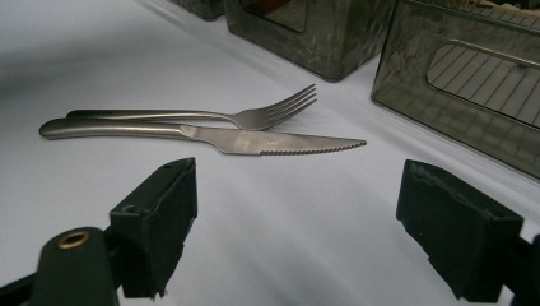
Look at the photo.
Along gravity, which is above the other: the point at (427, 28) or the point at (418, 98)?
The point at (427, 28)
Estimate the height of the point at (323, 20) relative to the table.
About 4.8 centimetres
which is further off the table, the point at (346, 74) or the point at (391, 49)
The point at (391, 49)
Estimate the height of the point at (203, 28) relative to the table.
About 0.0 centimetres
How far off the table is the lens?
About 13.7 centimetres
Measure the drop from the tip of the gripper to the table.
About 4.8 centimetres
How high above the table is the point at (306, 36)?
About 3.0 centimetres
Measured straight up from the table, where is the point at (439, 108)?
About 1.7 centimetres
